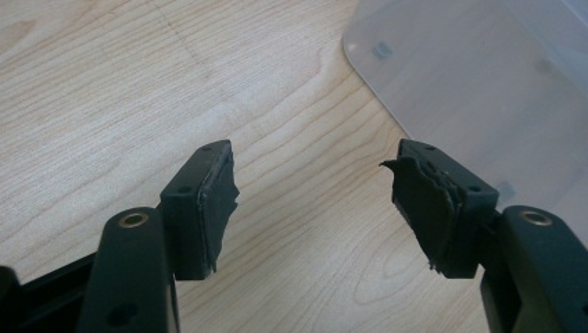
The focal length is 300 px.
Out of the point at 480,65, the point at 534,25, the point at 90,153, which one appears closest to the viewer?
the point at 534,25

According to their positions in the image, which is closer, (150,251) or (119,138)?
(150,251)

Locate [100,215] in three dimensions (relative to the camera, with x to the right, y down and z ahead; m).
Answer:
(-0.094, 0.024, 0.145)

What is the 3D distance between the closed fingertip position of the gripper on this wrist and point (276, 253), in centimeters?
5.8

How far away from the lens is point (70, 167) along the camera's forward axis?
14.8 cm

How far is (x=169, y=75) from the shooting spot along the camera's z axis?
17.0 cm

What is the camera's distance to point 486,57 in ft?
0.396

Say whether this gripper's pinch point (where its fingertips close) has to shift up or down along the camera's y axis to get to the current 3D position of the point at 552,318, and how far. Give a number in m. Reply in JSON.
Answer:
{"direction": "down", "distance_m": 0.017}

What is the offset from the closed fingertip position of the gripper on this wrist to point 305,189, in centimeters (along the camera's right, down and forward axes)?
(-0.3, 0.5, 5.3)

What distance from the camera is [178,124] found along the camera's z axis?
0.163 meters

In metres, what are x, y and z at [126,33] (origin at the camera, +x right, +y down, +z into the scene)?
(-0.096, -0.076, 0.172)

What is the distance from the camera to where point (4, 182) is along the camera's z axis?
0.141 metres

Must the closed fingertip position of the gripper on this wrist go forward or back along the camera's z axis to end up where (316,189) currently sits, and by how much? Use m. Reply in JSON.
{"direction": "forward", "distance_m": 0.054}

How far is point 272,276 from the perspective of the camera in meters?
0.151

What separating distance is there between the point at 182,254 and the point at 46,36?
165mm

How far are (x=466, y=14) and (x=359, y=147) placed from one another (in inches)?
3.28

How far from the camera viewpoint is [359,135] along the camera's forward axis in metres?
0.181

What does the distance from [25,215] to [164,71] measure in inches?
3.84

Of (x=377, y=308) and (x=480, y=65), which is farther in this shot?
(x=377, y=308)

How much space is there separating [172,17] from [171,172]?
0.097 metres

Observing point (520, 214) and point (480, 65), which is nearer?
point (520, 214)

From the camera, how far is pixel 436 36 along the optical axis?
0.136 m

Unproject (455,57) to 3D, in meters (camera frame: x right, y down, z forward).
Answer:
(0.072, -0.049, 0.133)

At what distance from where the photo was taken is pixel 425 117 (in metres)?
0.171

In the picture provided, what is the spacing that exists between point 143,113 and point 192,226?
11.1cm

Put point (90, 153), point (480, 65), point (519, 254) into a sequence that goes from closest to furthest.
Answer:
point (519, 254)
point (480, 65)
point (90, 153)

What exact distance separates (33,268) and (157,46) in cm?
12.7
